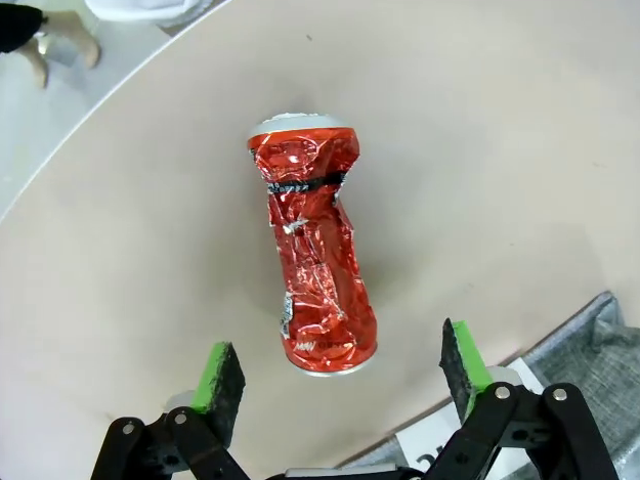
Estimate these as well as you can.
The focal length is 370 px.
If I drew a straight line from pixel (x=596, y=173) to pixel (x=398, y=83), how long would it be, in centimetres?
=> 15.6 cm
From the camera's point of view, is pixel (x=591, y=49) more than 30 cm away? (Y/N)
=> N
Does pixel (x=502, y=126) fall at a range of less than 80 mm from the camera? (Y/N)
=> N
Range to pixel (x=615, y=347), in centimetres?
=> 19.4 cm
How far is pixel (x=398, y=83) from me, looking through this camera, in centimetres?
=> 19.0 cm
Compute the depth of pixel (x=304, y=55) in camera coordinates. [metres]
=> 0.184 m
